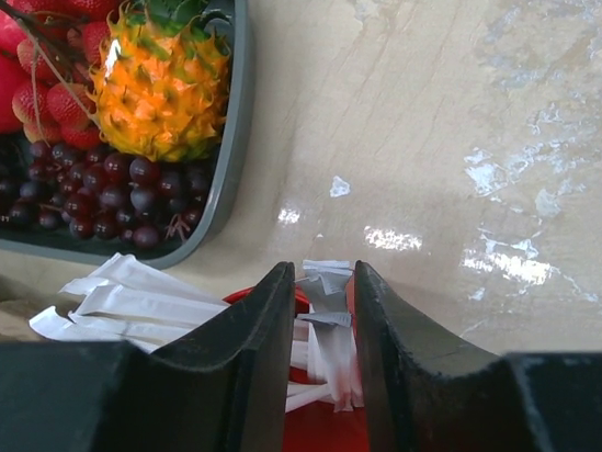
Comparing how far the spot at (94, 34) and the spot at (302, 341) are from the camera, the nearer is the spot at (302, 341).
The camera's distance to the spot at (125, 143) comes out to 31.1 centimetres.
The distance of the spot at (302, 341) from the spot at (94, 34) is about 29.4 centimetres.
Straight-line distance, the spot at (125, 143) to the spot at (284, 239): 14.1 centimetres.
The estimated depth of the spot at (169, 249) from the camera is 34.9 centimetres.
The distance between the lens and the spot at (537, 15) is 30.9 centimetres.
